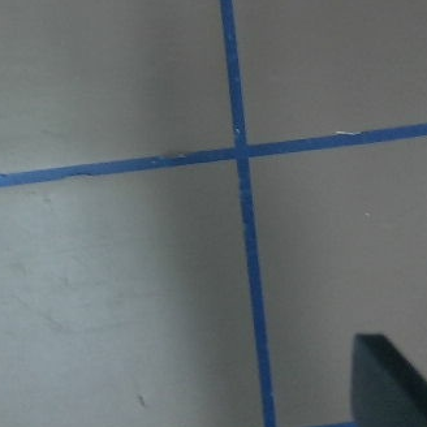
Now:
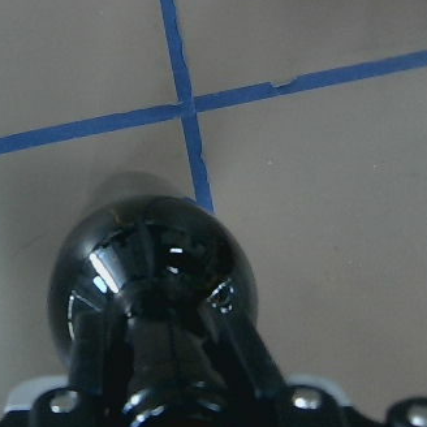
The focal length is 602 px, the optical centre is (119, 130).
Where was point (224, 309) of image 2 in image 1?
out of view
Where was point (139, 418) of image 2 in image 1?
out of view
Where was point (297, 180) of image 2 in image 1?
out of view
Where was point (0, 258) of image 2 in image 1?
[389, 217]
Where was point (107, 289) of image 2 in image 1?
out of view
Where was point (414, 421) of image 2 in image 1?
on the gripper
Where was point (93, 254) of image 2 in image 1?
out of view
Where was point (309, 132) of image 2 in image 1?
out of view
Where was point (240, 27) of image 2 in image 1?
out of view
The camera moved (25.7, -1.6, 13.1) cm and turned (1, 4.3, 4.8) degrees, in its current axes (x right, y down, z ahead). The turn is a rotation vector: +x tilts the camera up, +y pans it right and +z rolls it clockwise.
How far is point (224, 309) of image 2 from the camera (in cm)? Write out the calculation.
Same point in image 1: out of view, so can't triangulate
Depth by eye ≈ 18.4 cm
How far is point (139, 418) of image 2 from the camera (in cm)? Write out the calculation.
Same point in image 1: out of view, so can't triangulate
Depth by eye ≈ 11.2 cm
